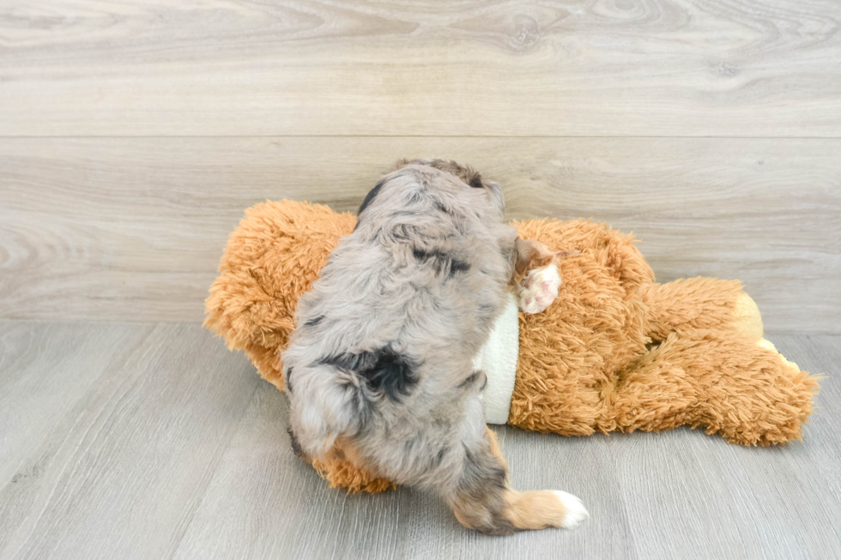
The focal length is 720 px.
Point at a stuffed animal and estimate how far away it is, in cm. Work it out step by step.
Position in the image: (556, 346)
Edge pixels: (217, 278), (813, 385)
Span in the image = sqrt((813 - 217)^2 + (385 - 278)^2) = 606 px
Actual span: about 46.7 cm
Distance from the camera = focal length * actual span / span in the image = 720 * 46.7 / 606 = 55.5 cm
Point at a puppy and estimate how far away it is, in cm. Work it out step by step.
Position in the image: (418, 346)
Edge pixels: (402, 163), (462, 523)
Span in the image = sqrt((462 - 402)^2 + (523 - 163)^2) = 365 px
Actual span: about 23.0 cm
Distance from the camera = focal length * actual span / span in the image = 720 * 23.0 / 365 = 45.4 cm
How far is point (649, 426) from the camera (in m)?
0.561
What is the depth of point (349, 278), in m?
0.464
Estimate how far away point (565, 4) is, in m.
0.569
